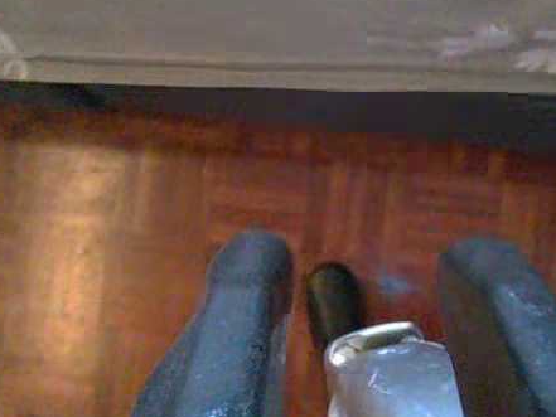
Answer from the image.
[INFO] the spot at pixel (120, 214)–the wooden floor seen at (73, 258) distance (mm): 86
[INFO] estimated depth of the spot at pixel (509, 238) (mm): 644
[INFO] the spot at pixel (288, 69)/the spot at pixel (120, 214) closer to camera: spot at pixel (288, 69)
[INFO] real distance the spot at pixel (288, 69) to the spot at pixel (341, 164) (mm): 288
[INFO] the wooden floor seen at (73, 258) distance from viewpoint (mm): 705
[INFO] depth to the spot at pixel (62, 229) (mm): 709
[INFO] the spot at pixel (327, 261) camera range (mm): 671
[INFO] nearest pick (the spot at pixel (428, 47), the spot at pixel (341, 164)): spot at pixel (428, 47)
